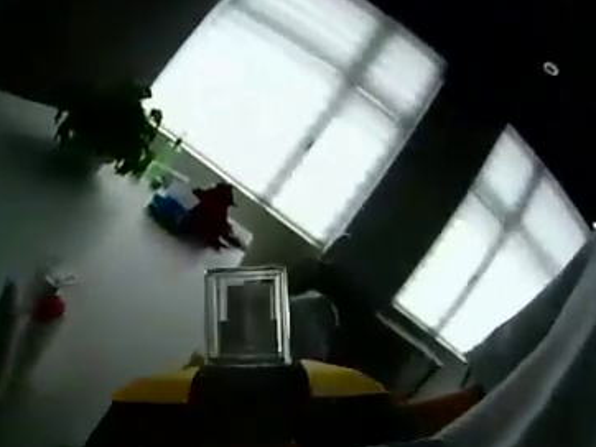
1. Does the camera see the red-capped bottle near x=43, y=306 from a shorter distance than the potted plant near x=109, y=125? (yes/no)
Yes.
